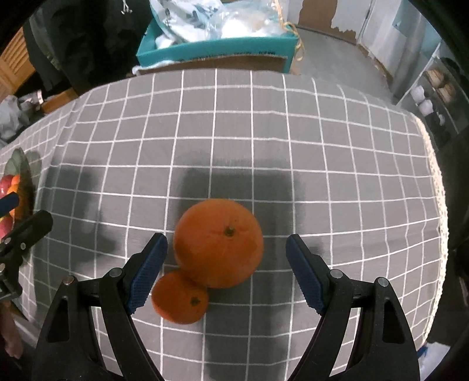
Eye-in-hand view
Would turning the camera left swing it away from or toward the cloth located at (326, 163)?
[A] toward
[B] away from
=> [B]
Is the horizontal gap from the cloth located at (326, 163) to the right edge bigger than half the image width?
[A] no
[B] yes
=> [A]
